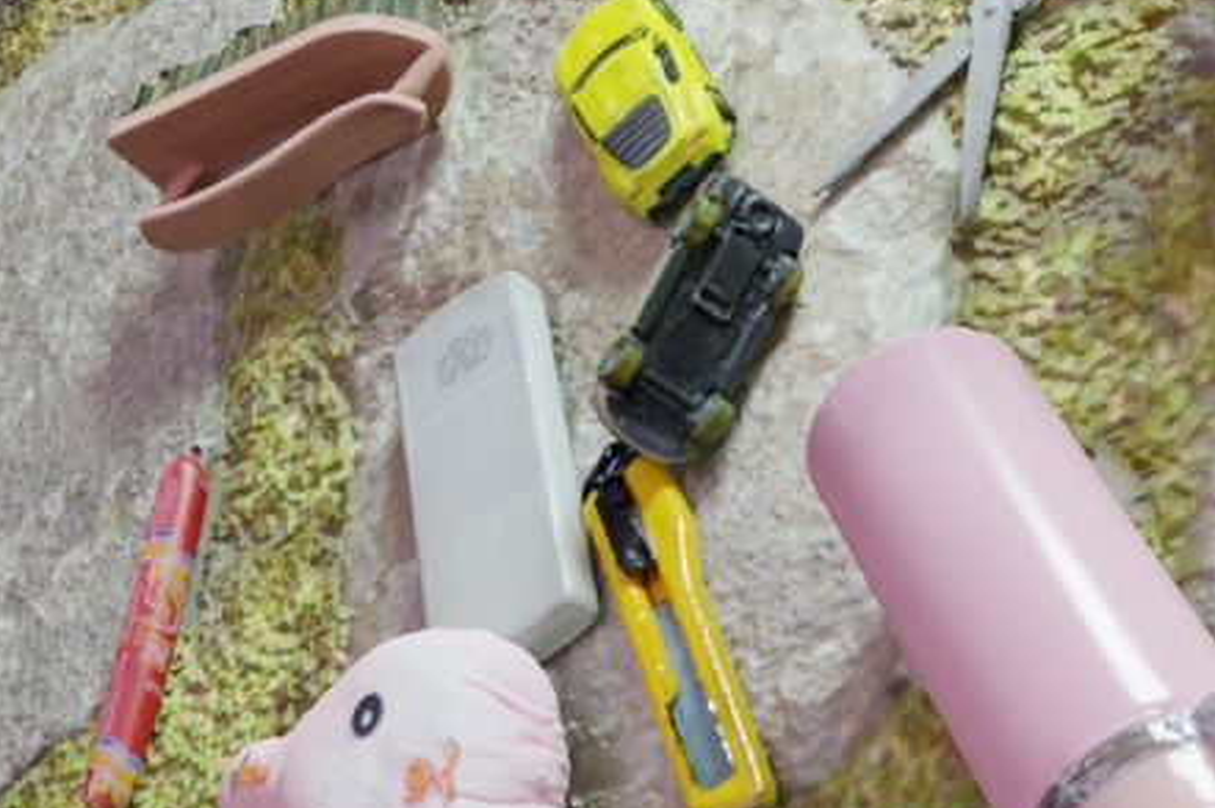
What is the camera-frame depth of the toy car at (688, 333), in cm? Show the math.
Edge pixels: (769, 198), (639, 449)
Real span across the line of sight ≈ 8.6 cm
Span in pixels = sqrt((769 - 639)^2 + (449 - 198)^2) = 283 px
Focal length ≈ 2540 px
Depth = focal length * real span / span in pixels = 2540 * 8.6 / 283 = 77.2 cm
